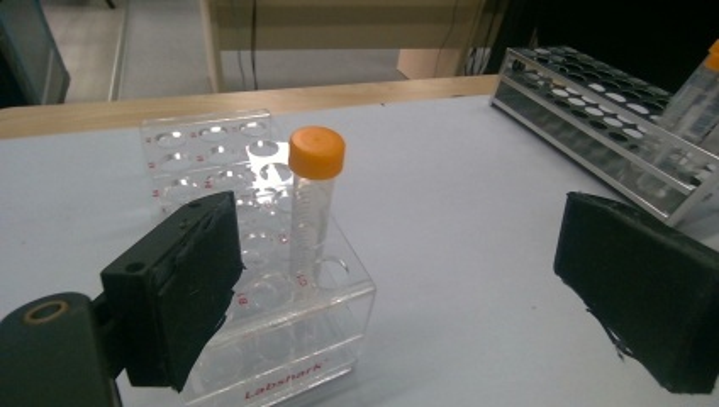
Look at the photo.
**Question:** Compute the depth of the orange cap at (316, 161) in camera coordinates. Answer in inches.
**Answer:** It's 5 in away.

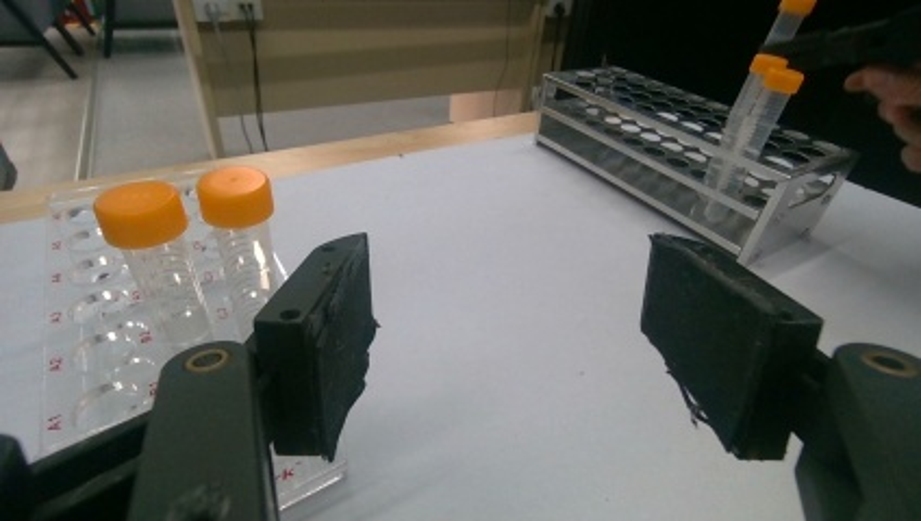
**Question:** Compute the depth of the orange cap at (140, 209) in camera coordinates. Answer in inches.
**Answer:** It's 5 in away.

